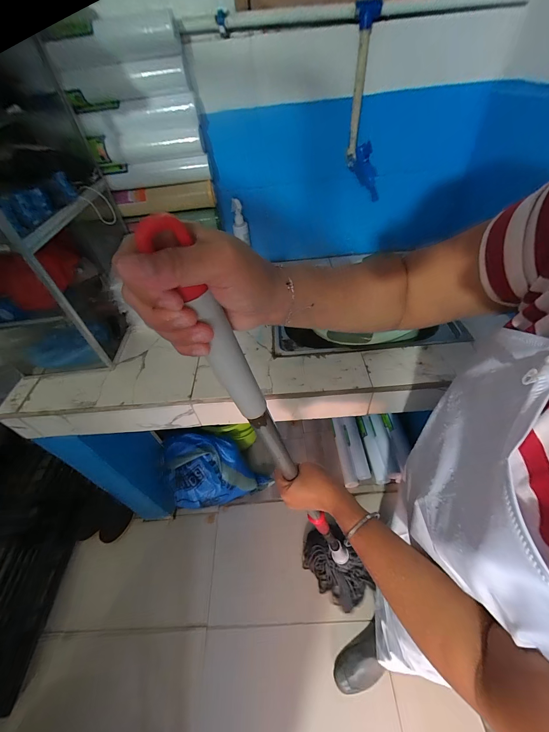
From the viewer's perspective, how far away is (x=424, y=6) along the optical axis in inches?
24.67

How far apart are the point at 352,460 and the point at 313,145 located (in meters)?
1.196

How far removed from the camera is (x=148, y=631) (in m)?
0.996

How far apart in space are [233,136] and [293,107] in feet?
0.527

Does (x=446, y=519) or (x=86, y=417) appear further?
(x=86, y=417)

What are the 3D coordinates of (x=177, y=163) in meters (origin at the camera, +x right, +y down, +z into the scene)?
(-0.254, -0.530, 0.740)

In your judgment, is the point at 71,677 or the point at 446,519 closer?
the point at 446,519

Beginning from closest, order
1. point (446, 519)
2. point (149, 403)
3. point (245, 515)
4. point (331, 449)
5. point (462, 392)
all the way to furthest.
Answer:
1. point (446, 519)
2. point (462, 392)
3. point (149, 403)
4. point (245, 515)
5. point (331, 449)

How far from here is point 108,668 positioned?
3.035ft

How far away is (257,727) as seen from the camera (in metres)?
0.883

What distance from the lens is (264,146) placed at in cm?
72.9

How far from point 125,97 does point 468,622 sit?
108.4 cm

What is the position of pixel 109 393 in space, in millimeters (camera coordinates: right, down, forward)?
(-377, 62, 646)

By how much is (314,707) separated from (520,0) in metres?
1.968

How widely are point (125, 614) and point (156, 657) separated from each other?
18.5 centimetres

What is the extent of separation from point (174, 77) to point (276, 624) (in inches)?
62.80

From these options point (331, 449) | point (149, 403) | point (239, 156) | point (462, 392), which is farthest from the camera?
point (331, 449)

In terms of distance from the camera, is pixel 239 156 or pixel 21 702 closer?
pixel 239 156

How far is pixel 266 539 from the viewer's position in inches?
46.50

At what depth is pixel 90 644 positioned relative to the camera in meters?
0.974

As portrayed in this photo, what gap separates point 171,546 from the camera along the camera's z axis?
117.0 cm

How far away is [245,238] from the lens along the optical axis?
89.2 cm

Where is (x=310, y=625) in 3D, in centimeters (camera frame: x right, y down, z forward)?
(12.5, 90.2, 98.3)
